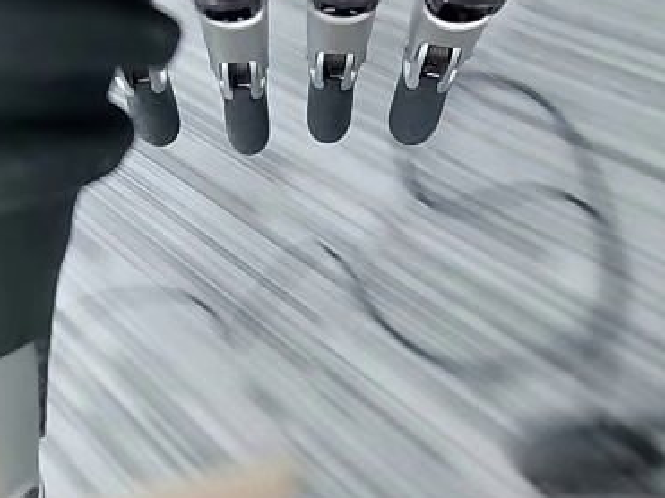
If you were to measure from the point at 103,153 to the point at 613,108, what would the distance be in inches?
25.88

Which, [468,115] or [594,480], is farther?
[468,115]

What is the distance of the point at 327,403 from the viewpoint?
0.672m

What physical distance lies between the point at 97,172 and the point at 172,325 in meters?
0.753

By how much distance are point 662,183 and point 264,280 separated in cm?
42.8

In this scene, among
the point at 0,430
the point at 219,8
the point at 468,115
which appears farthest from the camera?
the point at 468,115

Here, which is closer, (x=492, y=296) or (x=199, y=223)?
(x=492, y=296)

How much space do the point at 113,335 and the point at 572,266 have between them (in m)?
0.612

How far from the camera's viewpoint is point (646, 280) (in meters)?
0.589

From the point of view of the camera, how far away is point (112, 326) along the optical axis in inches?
32.29

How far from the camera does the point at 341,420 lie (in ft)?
2.176

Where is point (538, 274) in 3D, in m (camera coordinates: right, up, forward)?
(0.204, -0.027, 0.622)

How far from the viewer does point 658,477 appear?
0.555m

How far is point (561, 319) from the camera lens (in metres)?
0.606

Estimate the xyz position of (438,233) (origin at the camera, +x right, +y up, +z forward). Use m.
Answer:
(0.115, 0.016, 0.667)

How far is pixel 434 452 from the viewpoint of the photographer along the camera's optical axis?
621 millimetres

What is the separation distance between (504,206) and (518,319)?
0.396 ft

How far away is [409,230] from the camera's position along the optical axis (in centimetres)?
67.9

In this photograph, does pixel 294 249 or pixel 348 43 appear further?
pixel 294 249

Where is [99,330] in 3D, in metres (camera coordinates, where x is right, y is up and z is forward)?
(-0.363, -0.129, 0.827)

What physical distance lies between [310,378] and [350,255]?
158mm

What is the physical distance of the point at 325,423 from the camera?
0.669 m

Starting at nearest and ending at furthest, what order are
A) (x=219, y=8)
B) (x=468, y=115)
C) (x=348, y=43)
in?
(x=219, y=8)
(x=348, y=43)
(x=468, y=115)
